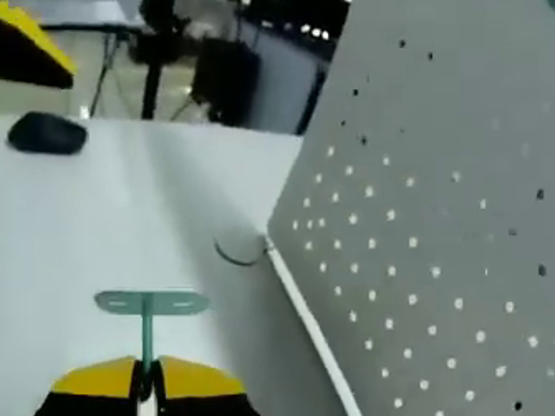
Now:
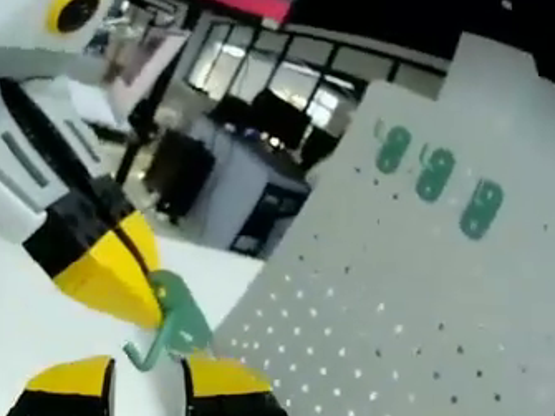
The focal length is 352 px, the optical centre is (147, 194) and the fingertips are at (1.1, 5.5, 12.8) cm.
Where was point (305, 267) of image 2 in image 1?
[350, 134]
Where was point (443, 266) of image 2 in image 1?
[536, 64]
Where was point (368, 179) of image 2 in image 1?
out of view
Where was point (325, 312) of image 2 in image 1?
[384, 189]
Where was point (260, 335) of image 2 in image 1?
[312, 231]
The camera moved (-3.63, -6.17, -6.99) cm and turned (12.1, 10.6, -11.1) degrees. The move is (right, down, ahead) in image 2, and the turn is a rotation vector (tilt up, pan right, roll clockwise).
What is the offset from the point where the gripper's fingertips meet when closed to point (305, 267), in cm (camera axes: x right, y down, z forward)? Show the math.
Match in image 1: (350, 134)
Lens distortion: too large to triangulate
Depth by eye ~ 31.5 cm
Right of the camera ~ 15.5 cm
Down from the camera ~ 7.2 cm
From the fingertips = (right, down, depth) - fingertips = (15.5, 7.2, 31.5) - (1.1, 5.5, 12.8) = (14.4, 1.7, 18.7) cm
Between the fingers? no
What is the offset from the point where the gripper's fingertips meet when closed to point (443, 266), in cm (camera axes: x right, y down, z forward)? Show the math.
Match in image 1: (536, 64)
Lens distortion: too large to triangulate
Depth by eye ~ 18.6 cm
Right of the camera ~ 21.8 cm
Down from the camera ~ 5.3 cm
From the fingertips = (right, down, depth) - fingertips = (21.8, 5.3, 18.6) - (1.1, 5.5, 12.8) = (20.7, -0.2, 5.8) cm
Between the fingers? no
